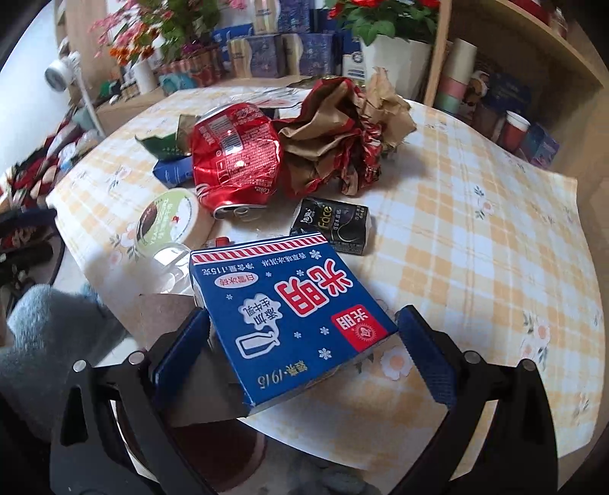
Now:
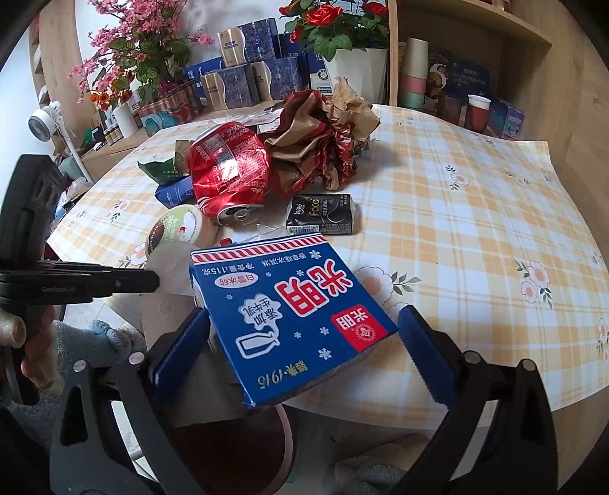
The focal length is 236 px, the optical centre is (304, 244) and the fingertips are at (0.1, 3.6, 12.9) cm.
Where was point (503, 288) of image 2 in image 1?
[504, 343]
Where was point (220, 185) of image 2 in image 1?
[222, 173]
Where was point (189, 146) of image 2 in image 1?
[194, 124]
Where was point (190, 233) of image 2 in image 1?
[183, 226]
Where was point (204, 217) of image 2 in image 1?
[201, 208]
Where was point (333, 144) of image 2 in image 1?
[358, 144]
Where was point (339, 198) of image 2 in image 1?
[355, 210]
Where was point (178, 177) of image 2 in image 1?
[179, 156]
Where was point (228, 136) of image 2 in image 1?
[237, 119]
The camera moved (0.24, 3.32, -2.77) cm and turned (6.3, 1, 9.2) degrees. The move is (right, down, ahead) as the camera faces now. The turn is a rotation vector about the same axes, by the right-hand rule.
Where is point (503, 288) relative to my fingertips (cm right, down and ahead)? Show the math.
Same point in image 1: (504, 343)
Lens distortion: too large to triangulate
Depth ≈ 16.5 cm
Right of the camera ≈ 19.4 cm
Down from the camera ≈ 4.3 cm
Offset = (right, down, depth) - fingertips = (19.4, 4.3, 16.5) - (0.1, 3.6, 12.9) = (19.3, 0.7, 3.6) cm
Between the fingers? no
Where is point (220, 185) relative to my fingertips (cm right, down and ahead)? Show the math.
Same point in image 1: (222, 173)
Lens distortion: small
With the camera's turn undone = (222, 173) rotated by (-6.3, -1, -9.2) degrees = (211, 214)
Disparity in y = 214 - 185 = 29 px
Pixels from centre = 214 - 244 = -30 px
Depth = (focal length * move down - pixels from centre * move ahead) / disparity = (236 * 3.32 - (-30) * (-2.77)) / 29 = (783.52 - 83.1) / 29 = 700.42 / 29 = 24.2 cm
Right of the camera ≈ -9.3 cm
Down from the camera ≈ -6.5 cm
Offset = (right, down, depth) - fingertips = (-9.3, -6.5, 24.2) - (0.1, 3.6, 12.9) = (-9.4, -10.1, 11.3) cm
Between the fingers? no
